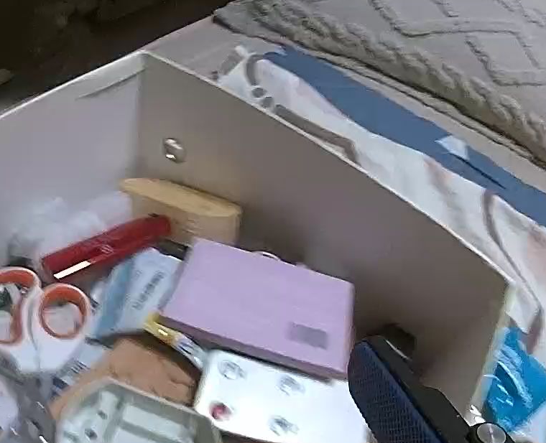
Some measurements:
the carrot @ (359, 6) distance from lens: not found
